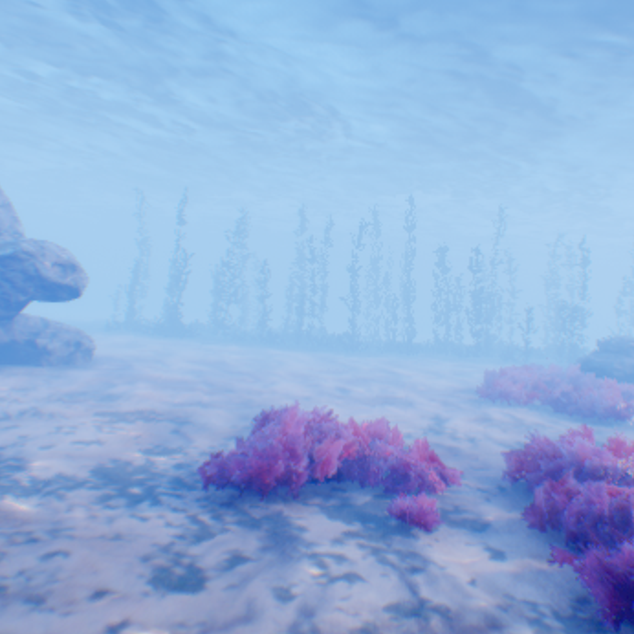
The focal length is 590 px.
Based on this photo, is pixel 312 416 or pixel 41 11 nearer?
pixel 312 416

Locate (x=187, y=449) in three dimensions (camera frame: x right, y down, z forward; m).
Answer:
(-1.53, 1.59, 7.74)

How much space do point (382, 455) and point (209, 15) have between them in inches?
816

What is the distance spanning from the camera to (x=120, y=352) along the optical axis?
19.8 meters

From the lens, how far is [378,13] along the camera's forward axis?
20.3 metres

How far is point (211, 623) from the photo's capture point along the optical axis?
3714 mm

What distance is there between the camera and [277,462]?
5.83 metres

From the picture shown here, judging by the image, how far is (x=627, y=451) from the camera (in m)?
6.39

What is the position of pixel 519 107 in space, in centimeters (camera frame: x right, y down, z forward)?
(1026, -1061, 2757)

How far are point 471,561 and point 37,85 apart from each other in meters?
35.6

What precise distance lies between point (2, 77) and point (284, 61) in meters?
16.5

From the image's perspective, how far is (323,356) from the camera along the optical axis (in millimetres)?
23558

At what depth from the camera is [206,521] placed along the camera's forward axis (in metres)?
5.34

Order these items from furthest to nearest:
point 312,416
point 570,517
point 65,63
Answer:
point 65,63 → point 312,416 → point 570,517

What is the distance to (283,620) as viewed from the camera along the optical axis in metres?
3.76

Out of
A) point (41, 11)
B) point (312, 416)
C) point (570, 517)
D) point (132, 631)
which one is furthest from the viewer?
point (41, 11)

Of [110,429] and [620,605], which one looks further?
[110,429]

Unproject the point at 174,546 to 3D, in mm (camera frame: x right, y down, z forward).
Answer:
(-1020, 1698, 4795)

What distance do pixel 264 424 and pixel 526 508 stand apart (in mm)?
2760

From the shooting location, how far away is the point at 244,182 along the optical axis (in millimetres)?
53424

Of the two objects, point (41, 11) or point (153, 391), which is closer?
point (153, 391)

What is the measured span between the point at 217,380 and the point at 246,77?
18.9 m

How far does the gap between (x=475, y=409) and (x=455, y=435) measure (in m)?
2.98
